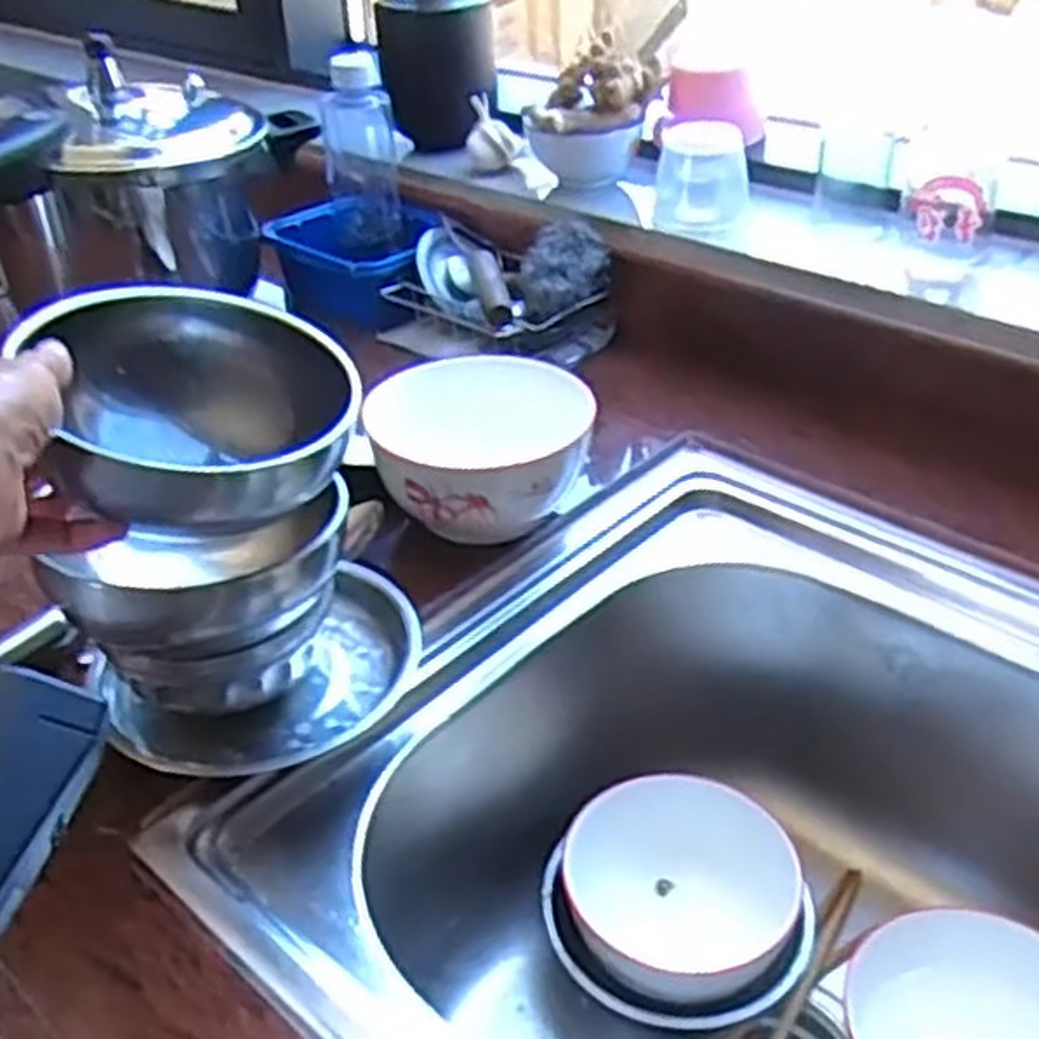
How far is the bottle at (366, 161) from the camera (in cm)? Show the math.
Endpoints: (348, 51), (371, 248)
True size ≈ 16.3 cm
Size in the image = √((371 − 348)² + (248 − 51)²) = 198 px
Focal length ≈ 1090 px
Depth = focal length × true size / size in the image = 1090 × 16.3 / 198 = 89.7 cm
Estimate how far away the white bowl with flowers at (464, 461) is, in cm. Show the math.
Endpoints: (360, 418), (596, 418)
True size ≈ 13.4 cm
Size in the image = 596 − 360 = 236 px
Depth = focal length × true size / size in the image = 1090 × 13.4 / 236 = 61.9 cm
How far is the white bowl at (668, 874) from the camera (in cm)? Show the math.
Endpoints: (561, 886), (804, 886)
True size ≈ 14.3 cm
Size in the image = 804 − 561 = 243 px
Depth = focal length × true size / size in the image = 1090 × 14.3 / 243 = 64.1 cm
